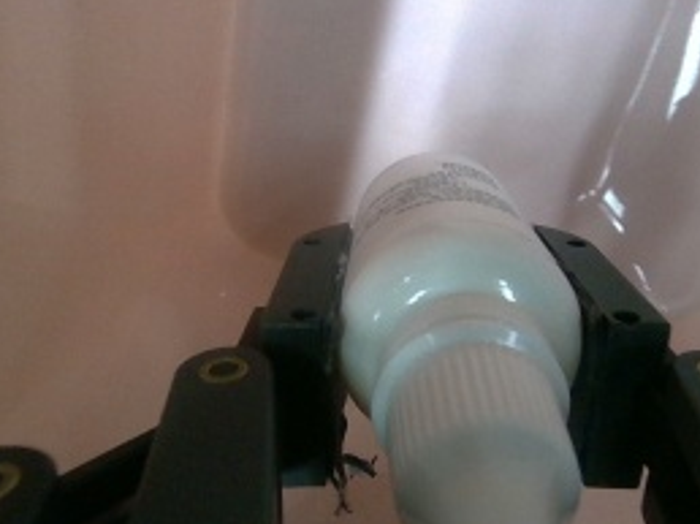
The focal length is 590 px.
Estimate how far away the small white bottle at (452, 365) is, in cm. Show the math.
Actual size ~ 3.1 cm
Edges: (343, 365), (576, 365)
Size in pixels = 576 - 343 = 233 px
Depth = focal length * actual size / size in pixels = 590 * 3.1 / 233 = 7.8 cm
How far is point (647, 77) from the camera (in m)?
0.143
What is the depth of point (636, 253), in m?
0.164
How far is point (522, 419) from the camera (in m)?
0.060
